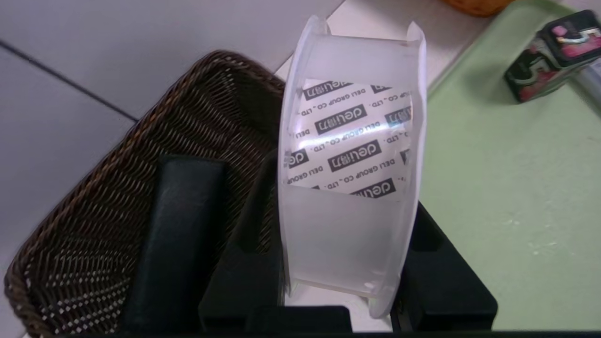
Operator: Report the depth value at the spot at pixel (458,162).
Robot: roughly 326 millimeters
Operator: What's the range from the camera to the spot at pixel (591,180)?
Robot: roughly 298 millimeters
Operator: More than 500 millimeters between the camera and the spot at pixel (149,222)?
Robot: no
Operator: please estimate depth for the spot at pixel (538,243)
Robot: roughly 293 millimeters
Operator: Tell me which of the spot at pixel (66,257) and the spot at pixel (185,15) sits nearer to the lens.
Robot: the spot at pixel (185,15)
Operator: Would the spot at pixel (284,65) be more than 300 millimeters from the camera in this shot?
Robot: yes
